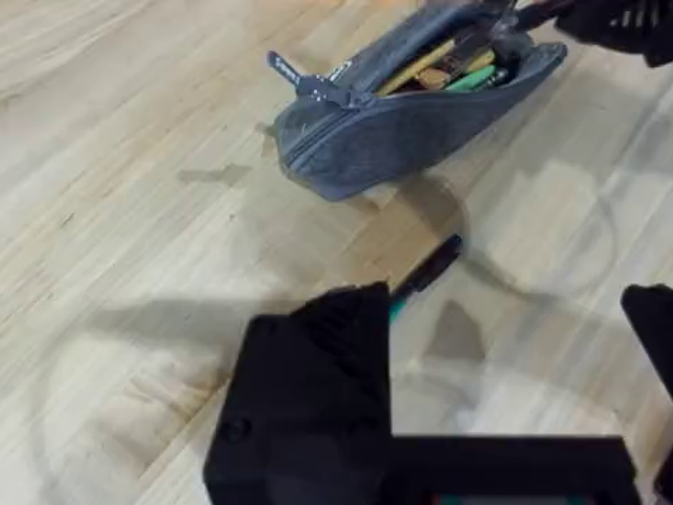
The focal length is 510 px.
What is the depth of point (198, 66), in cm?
37.7
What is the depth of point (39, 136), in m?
0.34
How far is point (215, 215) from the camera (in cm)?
36.0
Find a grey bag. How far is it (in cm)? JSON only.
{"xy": [359, 138], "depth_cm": 33.3}
